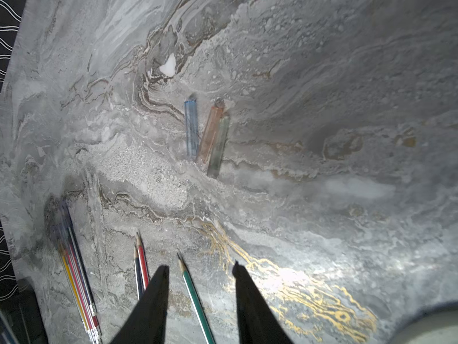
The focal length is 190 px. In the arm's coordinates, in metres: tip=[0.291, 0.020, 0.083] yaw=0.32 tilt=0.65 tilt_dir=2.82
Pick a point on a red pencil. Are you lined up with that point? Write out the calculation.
Red pencil: pixel (139, 241)
Spot straight below the gripper: (253, 226)
Offset right in the image ≈ -0.142 m
Offset up in the image ≈ -0.047 m
Image right, in the arm's axes = (cos(yaw), sin(yaw)) = (cos(0.32), sin(0.32)) = (0.949, 0.315)
Image up, in the arm's axes = (-sin(yaw), cos(yaw)) = (-0.315, 0.949)
Move = offset right × image right + offset up × image up = -0.142 × (0.949, 0.315) + (-0.047) × (-0.315, 0.949) = (-0.120, -0.089) m
New position = tip + move = (0.291, 0.020) + (-0.120, -0.089) = (0.171, -0.069) m
Length of the move = √((-0.120)² + (-0.089)²) = 0.149 m
Lined up (within 0.02 m)? 0.149 ≥ 0.02, so no
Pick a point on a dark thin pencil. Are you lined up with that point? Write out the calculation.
Dark thin pencil: pixel (137, 263)
Spot straight below the gripper: (253, 226)
Offset right in the image ≈ -0.148 m
Offset up in the image ≈ -0.075 m
Image right, in the arm's axes = (cos(yaw), sin(yaw)) = (cos(0.32), sin(0.32)) = (0.949, 0.315)
Image up, in the arm's axes = (-sin(yaw), cos(yaw)) = (-0.315, 0.949)
Move = offset right × image right + offset up × image up = -0.148 × (0.949, 0.315) + (-0.075) × (-0.315, 0.949) = (-0.117, -0.118) m
New position = tip + move = (0.291, 0.020) + (-0.117, -0.118) = (0.174, -0.098) m
Length of the move = √((-0.117)² + (-0.118)²) = 0.166 m
Lined up (within 0.02 m)? 0.166 ≥ 0.02, so no
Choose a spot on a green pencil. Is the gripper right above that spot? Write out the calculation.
Green pencil: pixel (198, 310)
Spot straight below the gripper: (253, 226)
Offset right in the image ≈ -0.054 m
Offset up in the image ≈ -0.094 m
Image right, in the arm's axes = (cos(yaw), sin(yaw)) = (cos(0.32), sin(0.32)) = (0.949, 0.315)
Image up, in the arm's axes = (-sin(yaw), cos(yaw)) = (-0.315, 0.949)
Move = offset right × image right + offset up × image up = -0.054 × (0.949, 0.315) + (-0.094) × (-0.315, 0.949) = (-0.022, -0.106) m
New position = tip + move = (0.291, 0.020) + (-0.022, -0.106) = (0.269, -0.086) m
Length of the move = √((-0.022)² + (-0.106)²) = 0.108 m
Lined up (within 0.02 m)? 0.108 ≥ 0.02, so no
